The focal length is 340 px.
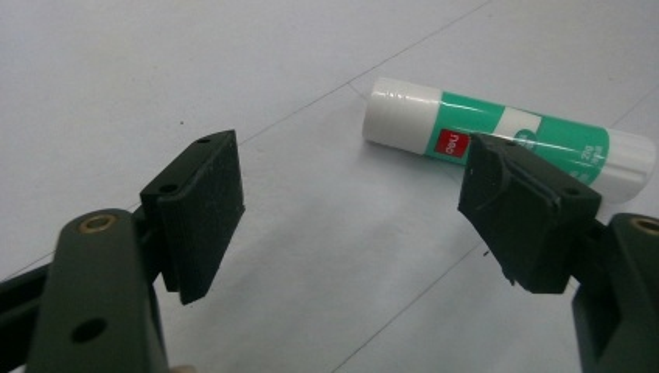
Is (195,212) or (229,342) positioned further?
(229,342)

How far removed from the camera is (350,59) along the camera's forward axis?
0.562 feet

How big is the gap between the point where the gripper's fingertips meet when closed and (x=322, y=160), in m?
0.037

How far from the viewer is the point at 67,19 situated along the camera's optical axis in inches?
7.60

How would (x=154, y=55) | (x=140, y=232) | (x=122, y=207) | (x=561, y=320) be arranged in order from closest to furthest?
(x=140, y=232) → (x=561, y=320) → (x=122, y=207) → (x=154, y=55)

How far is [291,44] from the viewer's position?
178 millimetres

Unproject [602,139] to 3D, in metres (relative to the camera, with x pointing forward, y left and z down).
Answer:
(0.114, -0.093, -0.016)

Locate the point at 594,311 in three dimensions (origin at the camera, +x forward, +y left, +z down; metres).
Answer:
(0.066, -0.052, 0.025)

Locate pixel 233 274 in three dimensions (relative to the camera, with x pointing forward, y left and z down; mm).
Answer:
(121, 34, 31)

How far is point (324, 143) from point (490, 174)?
0.242ft

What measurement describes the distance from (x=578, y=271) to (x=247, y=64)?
0.523 ft

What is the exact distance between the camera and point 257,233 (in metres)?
0.128

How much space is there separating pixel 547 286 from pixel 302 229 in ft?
0.262

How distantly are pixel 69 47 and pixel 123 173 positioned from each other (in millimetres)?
96

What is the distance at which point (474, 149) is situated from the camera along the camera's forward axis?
99 millimetres

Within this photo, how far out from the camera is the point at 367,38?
0.587 feet

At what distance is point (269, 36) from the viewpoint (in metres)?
0.182

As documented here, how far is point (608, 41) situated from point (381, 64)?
0.118 meters

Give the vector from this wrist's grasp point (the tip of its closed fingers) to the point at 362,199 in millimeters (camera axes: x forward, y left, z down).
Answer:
(26, -8, 10)

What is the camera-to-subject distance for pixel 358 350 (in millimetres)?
109

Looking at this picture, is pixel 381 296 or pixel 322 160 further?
pixel 322 160

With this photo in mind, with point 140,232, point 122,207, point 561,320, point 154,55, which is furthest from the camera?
point 154,55

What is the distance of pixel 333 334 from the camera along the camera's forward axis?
0.111 m

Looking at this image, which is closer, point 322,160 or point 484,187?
point 484,187

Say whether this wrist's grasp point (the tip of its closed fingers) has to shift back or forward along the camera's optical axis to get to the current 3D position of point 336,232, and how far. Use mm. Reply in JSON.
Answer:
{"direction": "forward", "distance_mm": 20}

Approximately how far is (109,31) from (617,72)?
0.265 m

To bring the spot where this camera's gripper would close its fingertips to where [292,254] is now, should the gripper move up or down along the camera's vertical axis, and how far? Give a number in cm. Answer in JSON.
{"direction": "down", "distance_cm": 2.9}
